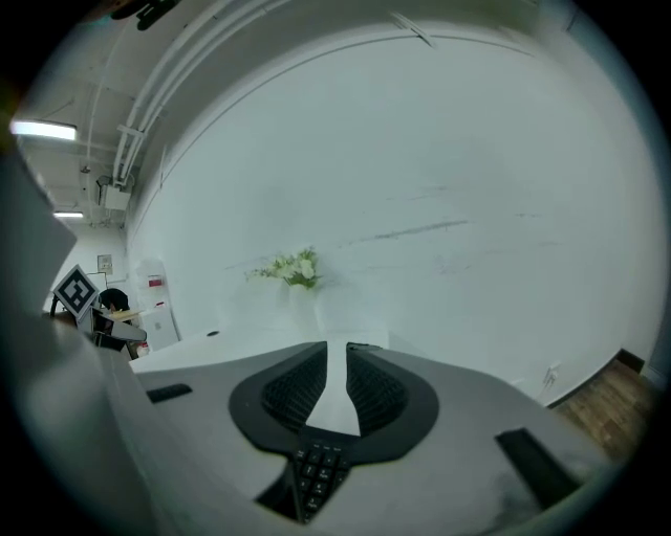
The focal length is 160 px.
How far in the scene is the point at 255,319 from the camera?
2.184ft

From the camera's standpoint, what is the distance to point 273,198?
0.59 meters

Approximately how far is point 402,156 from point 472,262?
40.1 cm

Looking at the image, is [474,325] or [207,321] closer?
[474,325]

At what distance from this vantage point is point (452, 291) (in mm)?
419

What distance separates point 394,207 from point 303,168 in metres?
0.37

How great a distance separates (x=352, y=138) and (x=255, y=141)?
19.54 inches

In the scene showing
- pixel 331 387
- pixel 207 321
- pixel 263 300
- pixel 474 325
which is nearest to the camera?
pixel 331 387

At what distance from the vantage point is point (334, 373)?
33.6 cm

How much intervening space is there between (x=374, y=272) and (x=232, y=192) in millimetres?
766

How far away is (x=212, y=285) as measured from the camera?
76.2 cm

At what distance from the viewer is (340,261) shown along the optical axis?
1.716 feet

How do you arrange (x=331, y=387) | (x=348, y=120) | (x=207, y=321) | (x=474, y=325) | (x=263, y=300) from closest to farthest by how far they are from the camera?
(x=331, y=387) → (x=474, y=325) → (x=348, y=120) → (x=263, y=300) → (x=207, y=321)

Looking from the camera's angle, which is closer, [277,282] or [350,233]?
[350,233]

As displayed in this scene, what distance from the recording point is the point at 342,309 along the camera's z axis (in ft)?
1.75

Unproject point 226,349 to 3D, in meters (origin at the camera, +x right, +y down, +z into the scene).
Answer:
(-0.419, 0.327, 0.498)

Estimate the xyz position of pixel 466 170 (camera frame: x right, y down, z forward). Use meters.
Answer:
(0.416, -0.303, 0.375)

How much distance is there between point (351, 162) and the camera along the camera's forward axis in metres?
0.49

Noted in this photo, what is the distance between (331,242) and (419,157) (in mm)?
407

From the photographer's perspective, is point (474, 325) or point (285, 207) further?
point (285, 207)

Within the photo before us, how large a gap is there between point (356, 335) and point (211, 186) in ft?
3.53

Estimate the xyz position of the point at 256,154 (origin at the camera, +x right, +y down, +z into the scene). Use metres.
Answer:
(-0.371, -0.518, 0.609)

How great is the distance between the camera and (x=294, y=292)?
47.6cm
